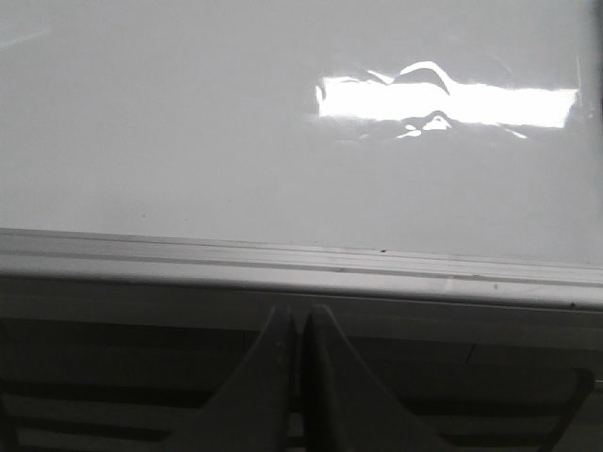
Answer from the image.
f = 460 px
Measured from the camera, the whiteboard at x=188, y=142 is 8.5 inches away.
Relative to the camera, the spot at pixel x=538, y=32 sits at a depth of 9.1 inches.
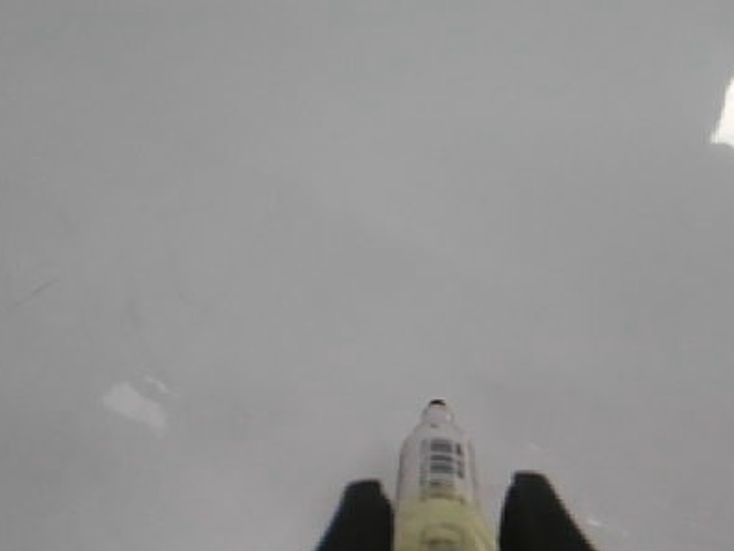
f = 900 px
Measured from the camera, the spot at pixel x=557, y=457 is 9.5 inches away.
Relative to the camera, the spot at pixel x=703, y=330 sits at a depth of 9.5 inches.
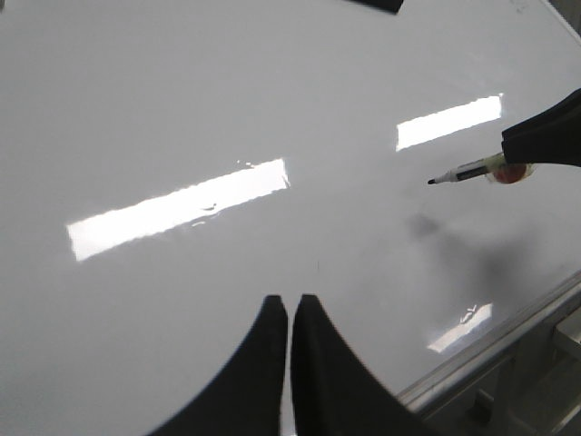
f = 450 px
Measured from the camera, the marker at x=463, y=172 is 16.5 inches away.
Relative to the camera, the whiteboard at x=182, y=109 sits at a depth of 16.5 inches.
